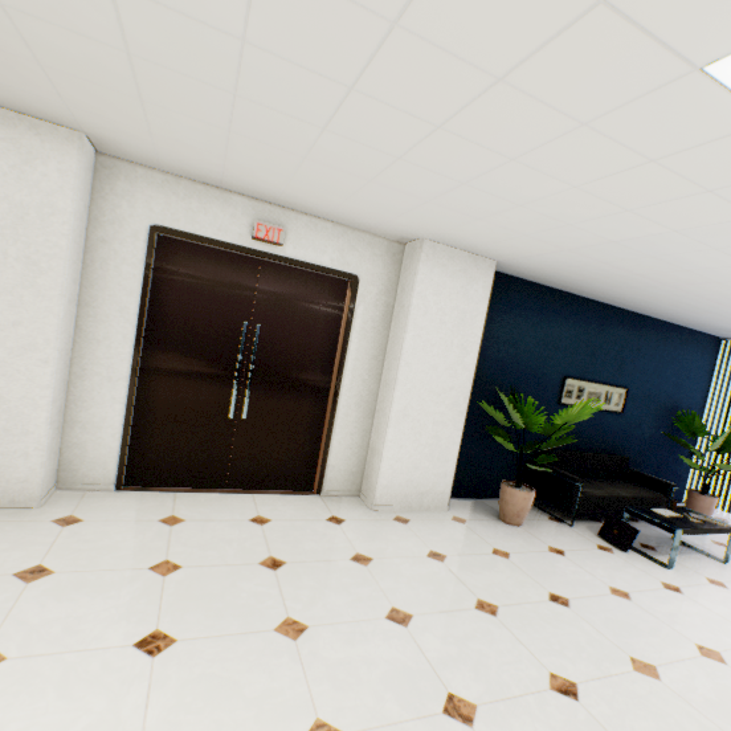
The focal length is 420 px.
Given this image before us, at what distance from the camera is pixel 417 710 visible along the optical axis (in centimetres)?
211

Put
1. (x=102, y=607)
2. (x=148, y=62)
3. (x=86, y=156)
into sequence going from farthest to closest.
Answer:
1. (x=86, y=156)
2. (x=102, y=607)
3. (x=148, y=62)

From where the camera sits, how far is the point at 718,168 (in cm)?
213

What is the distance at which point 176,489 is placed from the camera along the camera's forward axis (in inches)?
171

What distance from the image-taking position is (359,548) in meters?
3.73

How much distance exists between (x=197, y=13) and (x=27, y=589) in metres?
3.18

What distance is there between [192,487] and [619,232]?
457 centimetres

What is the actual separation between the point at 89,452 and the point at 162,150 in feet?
8.94

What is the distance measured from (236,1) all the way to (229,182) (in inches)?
91.5

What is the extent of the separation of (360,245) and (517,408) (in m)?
2.58

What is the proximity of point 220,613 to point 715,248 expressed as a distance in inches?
172

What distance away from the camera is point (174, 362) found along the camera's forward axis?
4253 millimetres

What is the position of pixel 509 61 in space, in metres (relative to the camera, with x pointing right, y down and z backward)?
(0.57, -1.20, -1.70)

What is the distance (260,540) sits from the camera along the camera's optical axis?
3587 mm

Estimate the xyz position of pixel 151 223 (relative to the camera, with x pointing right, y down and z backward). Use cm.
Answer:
(-194, -128, -399)

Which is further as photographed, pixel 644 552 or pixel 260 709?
pixel 644 552

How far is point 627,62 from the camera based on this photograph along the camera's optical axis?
1.58m

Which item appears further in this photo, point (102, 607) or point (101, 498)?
point (101, 498)

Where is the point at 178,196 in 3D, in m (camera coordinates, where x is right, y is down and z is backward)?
(-1.72, -1.54, -4.04)

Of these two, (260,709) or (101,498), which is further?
(101,498)

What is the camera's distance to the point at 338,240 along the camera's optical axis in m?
4.61

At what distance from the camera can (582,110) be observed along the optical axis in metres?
1.91

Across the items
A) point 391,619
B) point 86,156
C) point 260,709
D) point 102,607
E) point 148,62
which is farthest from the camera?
point 86,156
